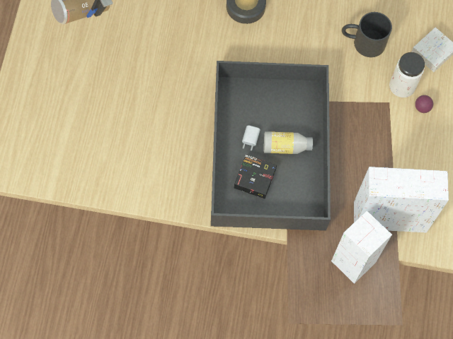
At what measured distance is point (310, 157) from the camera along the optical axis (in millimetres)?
2357

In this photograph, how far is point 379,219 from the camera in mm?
2231

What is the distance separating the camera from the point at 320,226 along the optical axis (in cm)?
226.8

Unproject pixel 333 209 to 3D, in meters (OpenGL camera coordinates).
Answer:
(0.241, -0.091, -2.314)

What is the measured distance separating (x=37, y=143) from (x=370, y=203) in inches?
30.61

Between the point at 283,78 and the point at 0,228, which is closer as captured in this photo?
the point at 283,78

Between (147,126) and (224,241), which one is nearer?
(147,126)

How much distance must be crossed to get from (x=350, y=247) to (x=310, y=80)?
19.44 inches

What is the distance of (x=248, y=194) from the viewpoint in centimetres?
231.8

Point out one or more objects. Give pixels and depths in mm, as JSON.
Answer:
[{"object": "mug", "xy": [370, 34], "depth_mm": 2483}]

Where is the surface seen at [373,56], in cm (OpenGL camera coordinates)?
(35.4, 27.4, -245.8)

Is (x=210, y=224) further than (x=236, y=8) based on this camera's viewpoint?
No

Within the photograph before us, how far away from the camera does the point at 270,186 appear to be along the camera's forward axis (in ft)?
7.632

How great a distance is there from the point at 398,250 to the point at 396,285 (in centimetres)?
8.2

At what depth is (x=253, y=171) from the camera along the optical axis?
2.308 m

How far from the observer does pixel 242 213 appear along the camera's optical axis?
2.300 m

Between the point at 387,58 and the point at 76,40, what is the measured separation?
0.750 metres

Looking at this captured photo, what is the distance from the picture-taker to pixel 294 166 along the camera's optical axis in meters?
2.347
